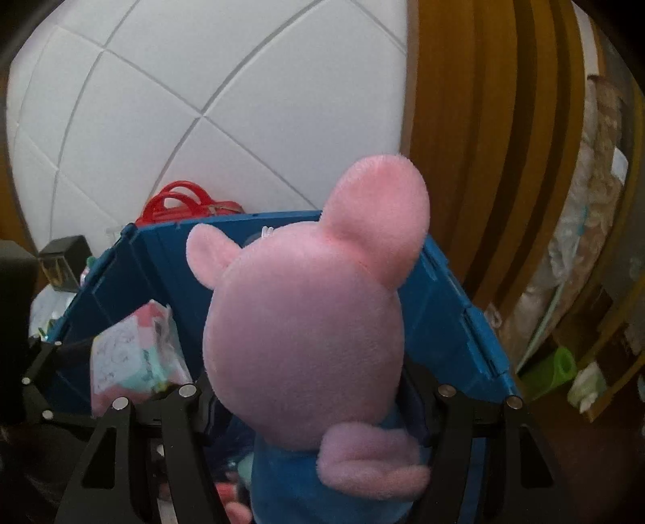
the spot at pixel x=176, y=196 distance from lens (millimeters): 402
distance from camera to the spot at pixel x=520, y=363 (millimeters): 693
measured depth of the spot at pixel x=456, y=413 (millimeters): 61
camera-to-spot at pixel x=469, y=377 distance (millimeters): 148
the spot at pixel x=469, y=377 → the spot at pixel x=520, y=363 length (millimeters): 920
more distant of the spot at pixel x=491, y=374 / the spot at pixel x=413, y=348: spot at pixel x=413, y=348
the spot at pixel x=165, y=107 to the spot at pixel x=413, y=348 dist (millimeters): 651
